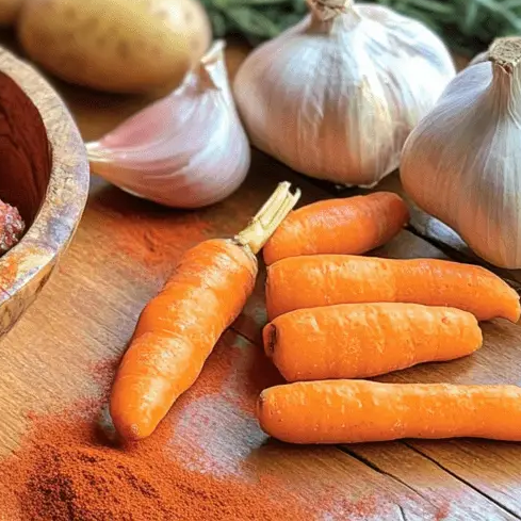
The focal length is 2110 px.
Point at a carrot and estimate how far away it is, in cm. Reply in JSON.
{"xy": [404, 412], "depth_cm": 57.5}
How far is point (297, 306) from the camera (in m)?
0.615
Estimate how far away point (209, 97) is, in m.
0.666
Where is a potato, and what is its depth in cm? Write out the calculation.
Pixel: (114, 31)
Endpoints: (19, 23), (210, 39)
Size in pixels = sqrt((210 - 19)**2 + (39 - 23)**2) = 192 px
Physical size ~ 6.6 cm
Distance from the camera = focal length * physical size / size in pixels = 2110 * 6.6 / 192 = 72.5 cm
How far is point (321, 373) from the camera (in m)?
0.590
